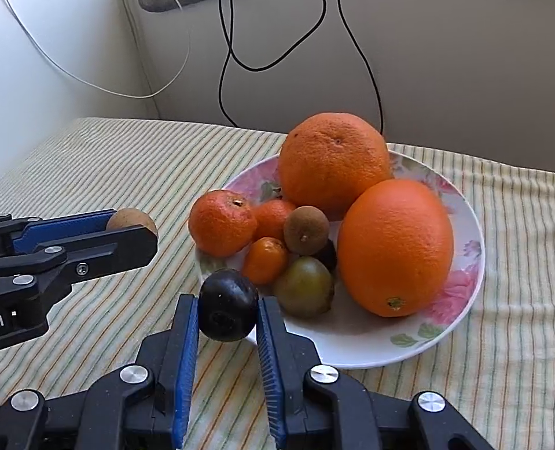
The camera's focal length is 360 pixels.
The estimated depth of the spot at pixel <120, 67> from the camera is 53.6cm.
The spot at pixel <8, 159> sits 38.4cm from the camera.
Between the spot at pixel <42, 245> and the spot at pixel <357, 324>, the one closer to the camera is the spot at pixel <42, 245>.
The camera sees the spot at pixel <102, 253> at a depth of 11.9cm.
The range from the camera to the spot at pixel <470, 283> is 16.9cm.
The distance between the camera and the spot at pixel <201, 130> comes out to 37.3cm.
